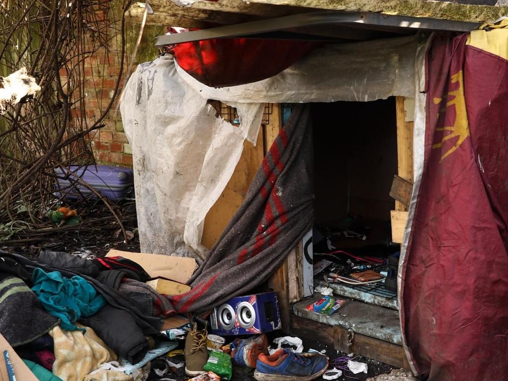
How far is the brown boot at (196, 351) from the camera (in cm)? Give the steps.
Opposite edges: (193, 320), (196, 375)
Physical size ≈ 32.1 cm
Apparent size = √((196 − 193)² + (375 − 320)²) = 55 px
Focal length ≈ 640 px
Distance = focal length × physical size ÷ apparent size = 640 × 32.1 ÷ 55 = 373.5 cm
